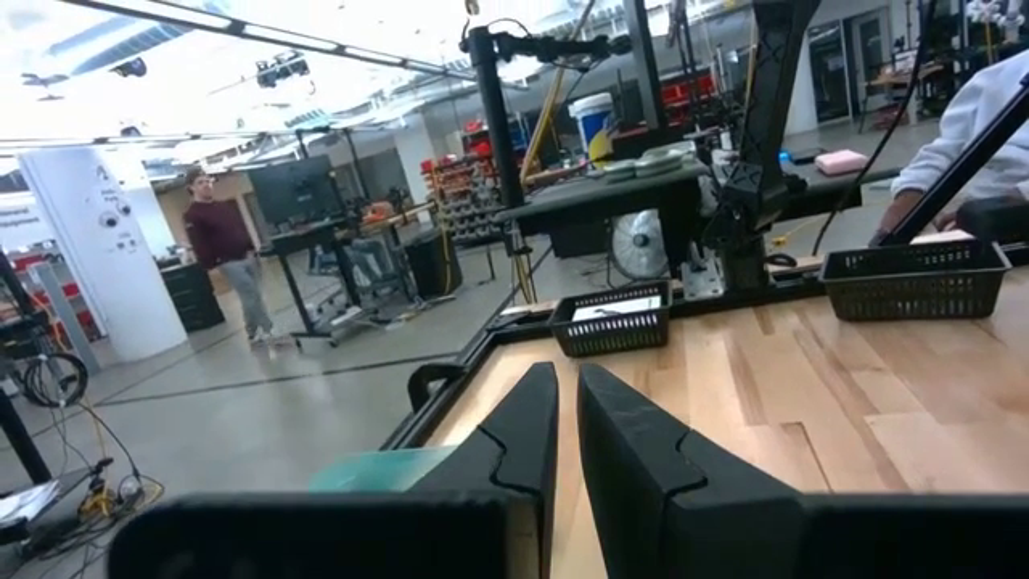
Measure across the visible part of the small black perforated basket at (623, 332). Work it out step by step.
Physical span: about 13.9 cm
Edges: (552, 328), (668, 312)
Span in the image = sqrt((668 - 552)^2 + (328 - 312)^2) = 117 px
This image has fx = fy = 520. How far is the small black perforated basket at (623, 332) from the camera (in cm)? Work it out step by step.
Depth = focal length * physical span / span in the image = 520 * 13.9 / 117 = 61.8 cm
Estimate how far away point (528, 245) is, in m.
1.187
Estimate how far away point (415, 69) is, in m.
4.859
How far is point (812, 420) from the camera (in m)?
0.417
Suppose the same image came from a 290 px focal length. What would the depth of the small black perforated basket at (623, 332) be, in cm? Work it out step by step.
Depth = focal length * physical span / span in the image = 290 * 13.9 / 117 = 34.5 cm
